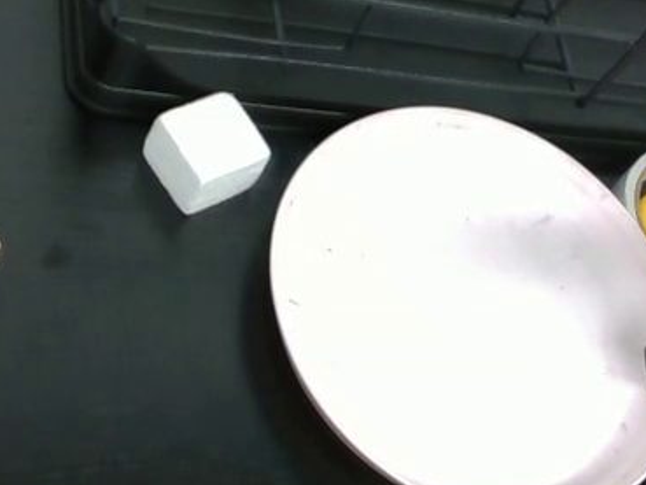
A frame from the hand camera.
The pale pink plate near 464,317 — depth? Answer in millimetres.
Seen from the camera, the pale pink plate near 464,317 lies at a depth of 444 mm.
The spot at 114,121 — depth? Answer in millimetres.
Seen from the camera, the spot at 114,121 lies at a depth of 444 mm.
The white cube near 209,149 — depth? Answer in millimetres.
Seen from the camera, the white cube near 209,149 lies at a depth of 420 mm.
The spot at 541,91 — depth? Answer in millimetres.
Seen from the camera, the spot at 541,91 lies at a depth of 500 mm.
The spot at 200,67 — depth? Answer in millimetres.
Seen from the camera, the spot at 200,67 lies at a depth of 444 mm.
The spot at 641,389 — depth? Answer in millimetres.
Seen from the camera, the spot at 641,389 lies at a depth of 448 mm.
